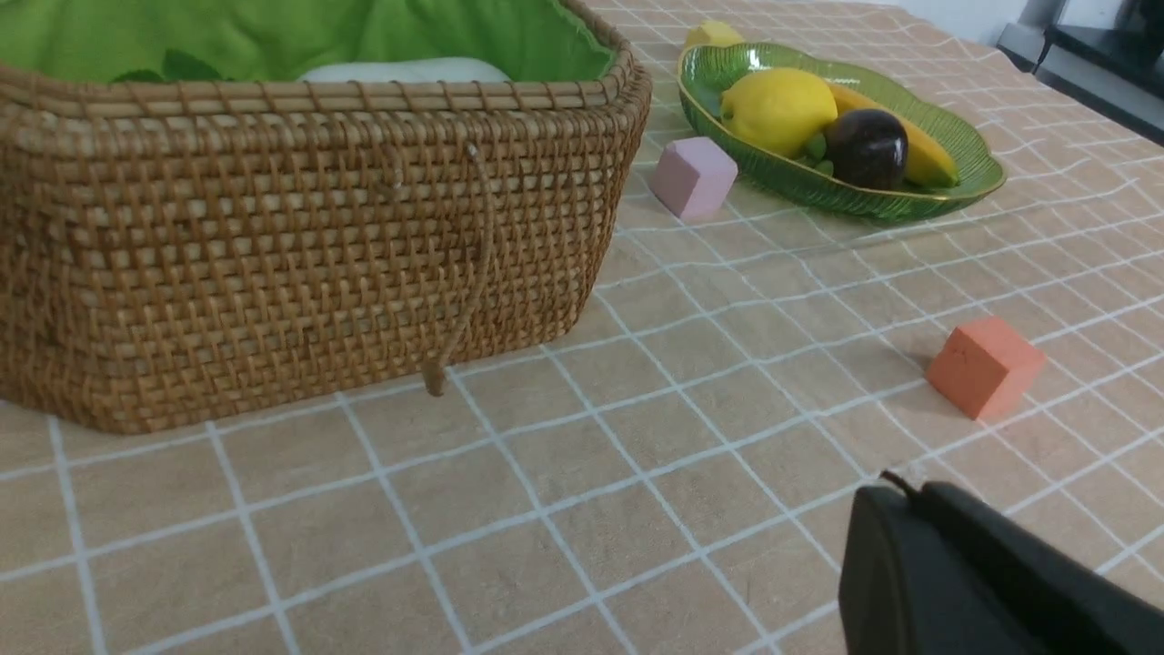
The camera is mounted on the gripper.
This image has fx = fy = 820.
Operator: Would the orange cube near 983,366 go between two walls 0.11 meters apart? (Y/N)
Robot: Y
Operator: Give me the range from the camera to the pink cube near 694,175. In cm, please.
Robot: approx. 49.1 centimeters
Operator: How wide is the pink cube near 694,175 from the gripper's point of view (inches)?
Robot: approx. 1.9 inches
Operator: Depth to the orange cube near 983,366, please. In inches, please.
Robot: approx. 15.9 inches
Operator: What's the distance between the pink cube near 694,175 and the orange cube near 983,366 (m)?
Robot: approx. 0.192 meters
